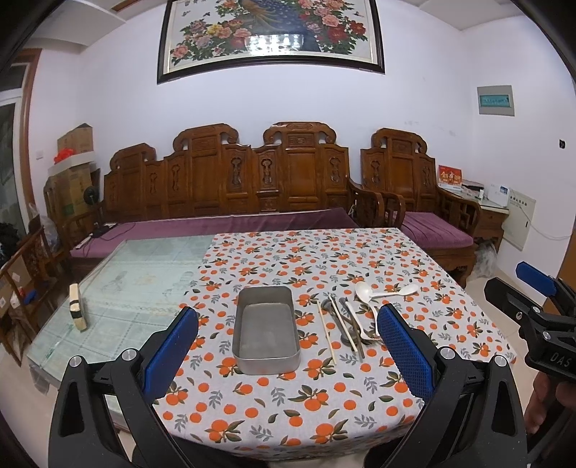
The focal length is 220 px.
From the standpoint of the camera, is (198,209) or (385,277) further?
(198,209)

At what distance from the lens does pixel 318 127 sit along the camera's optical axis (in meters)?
1.433

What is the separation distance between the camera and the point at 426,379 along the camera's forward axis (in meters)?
0.059

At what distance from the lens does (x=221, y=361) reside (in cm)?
38.3

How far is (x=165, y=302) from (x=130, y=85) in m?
1.968

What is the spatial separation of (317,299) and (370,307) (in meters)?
0.141

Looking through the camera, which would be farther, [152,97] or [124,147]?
[124,147]

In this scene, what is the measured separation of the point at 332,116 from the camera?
1.419 meters

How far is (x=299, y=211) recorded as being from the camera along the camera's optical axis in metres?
1.565

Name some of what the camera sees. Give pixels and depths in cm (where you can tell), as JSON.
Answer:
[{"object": "small block", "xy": [76, 306]}, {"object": "empty metal tray", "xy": [266, 329], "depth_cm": 46.2}, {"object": "orange-print tablecloth", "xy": [324, 403], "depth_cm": 30.1}, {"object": "carved wooden sofa", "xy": [259, 187], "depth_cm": 153.3}]

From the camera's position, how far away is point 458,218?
1.263 meters

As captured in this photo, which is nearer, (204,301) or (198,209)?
(204,301)

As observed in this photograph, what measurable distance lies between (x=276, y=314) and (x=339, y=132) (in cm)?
145.3

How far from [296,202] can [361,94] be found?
1.014m

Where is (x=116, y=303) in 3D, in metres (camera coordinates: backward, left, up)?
(-0.516, 0.530, -0.181)

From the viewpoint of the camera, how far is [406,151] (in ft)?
4.849

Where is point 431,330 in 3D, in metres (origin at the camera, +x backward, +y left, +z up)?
(-0.419, -0.344, -0.205)

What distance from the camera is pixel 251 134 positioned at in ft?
4.806
